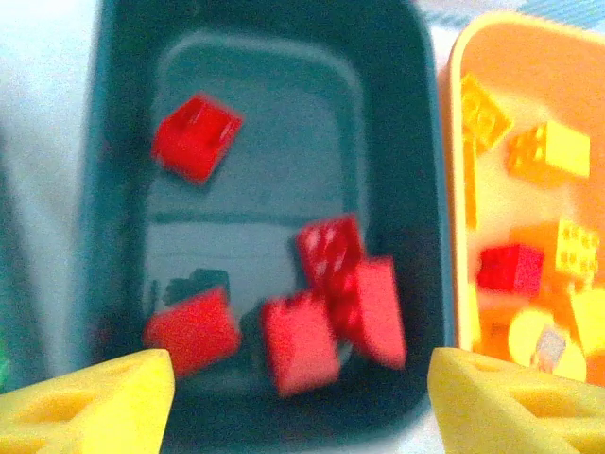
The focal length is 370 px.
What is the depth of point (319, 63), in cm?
24.7
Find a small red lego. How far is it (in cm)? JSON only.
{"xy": [194, 137], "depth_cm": 19.7}
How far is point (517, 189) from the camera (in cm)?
27.7
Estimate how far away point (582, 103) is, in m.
0.270
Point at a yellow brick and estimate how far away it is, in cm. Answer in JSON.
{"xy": [549, 155], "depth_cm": 24.9}
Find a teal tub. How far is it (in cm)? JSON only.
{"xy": [328, 79], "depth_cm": 24.9}
